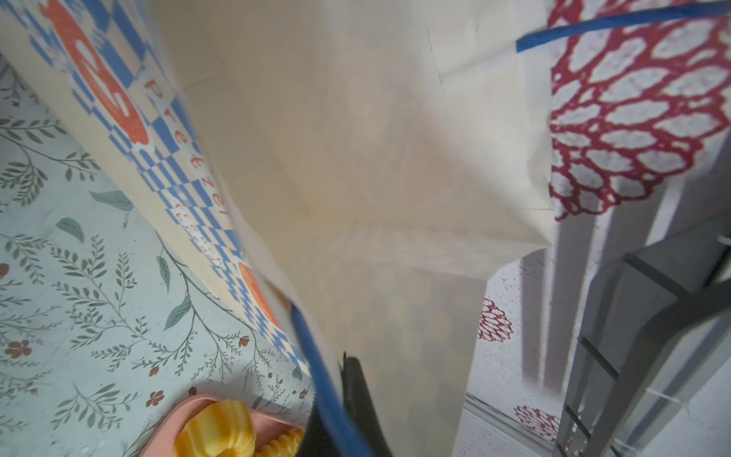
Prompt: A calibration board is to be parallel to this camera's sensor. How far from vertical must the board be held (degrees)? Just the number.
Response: 39

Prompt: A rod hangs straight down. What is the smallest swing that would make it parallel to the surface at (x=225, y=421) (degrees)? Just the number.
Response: 21

